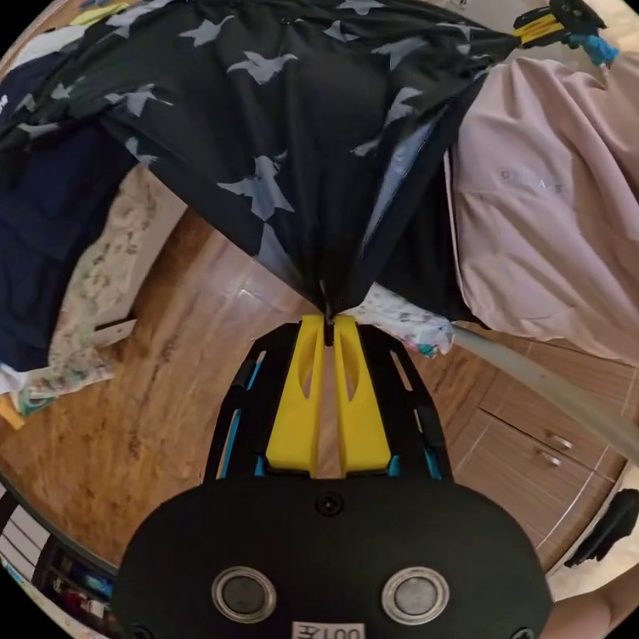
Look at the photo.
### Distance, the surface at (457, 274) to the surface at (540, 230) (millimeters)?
98

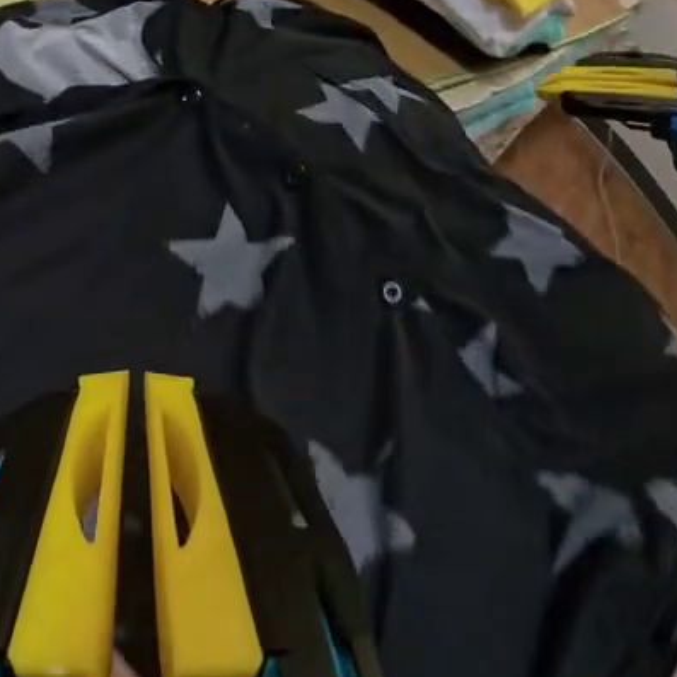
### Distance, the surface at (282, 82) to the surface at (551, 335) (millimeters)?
278

